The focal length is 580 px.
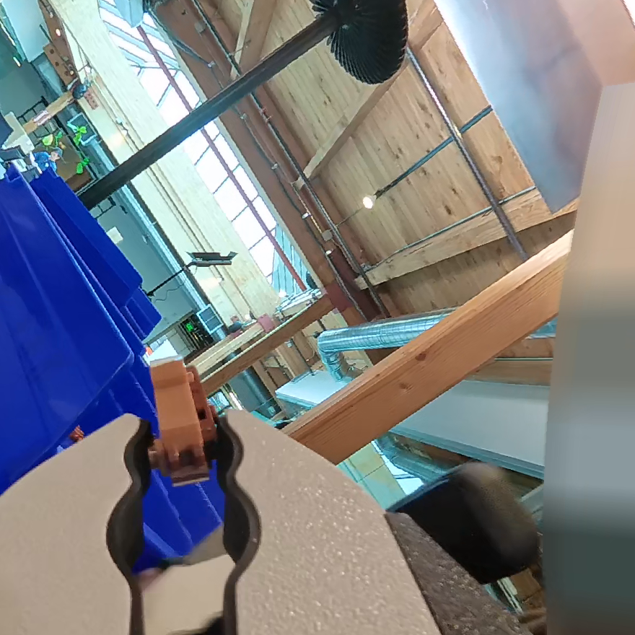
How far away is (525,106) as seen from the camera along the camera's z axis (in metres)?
2.47

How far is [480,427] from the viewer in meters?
4.59

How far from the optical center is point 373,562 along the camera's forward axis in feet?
0.27

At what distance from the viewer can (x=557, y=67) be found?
2.51 m

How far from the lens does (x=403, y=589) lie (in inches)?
3.09

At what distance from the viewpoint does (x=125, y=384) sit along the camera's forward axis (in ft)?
1.73

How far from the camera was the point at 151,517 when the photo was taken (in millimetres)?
397

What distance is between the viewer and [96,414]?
1.685 ft
